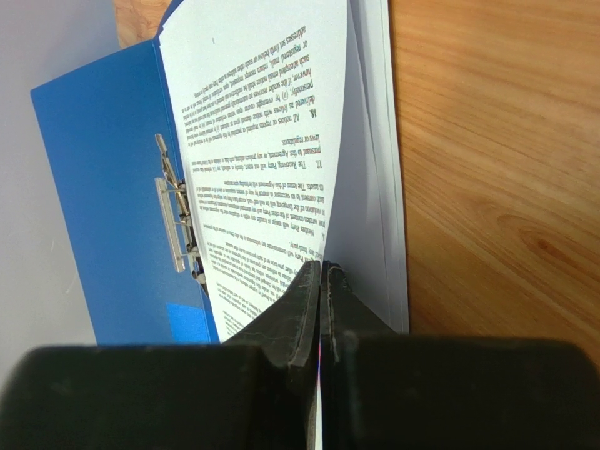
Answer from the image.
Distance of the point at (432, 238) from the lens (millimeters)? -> 106 mm
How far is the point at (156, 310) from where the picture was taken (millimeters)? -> 401 mm
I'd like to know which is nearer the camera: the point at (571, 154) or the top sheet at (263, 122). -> the point at (571, 154)
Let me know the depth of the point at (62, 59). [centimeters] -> 47.4 cm
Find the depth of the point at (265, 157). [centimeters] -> 17.9 cm
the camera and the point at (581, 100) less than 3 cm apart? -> no
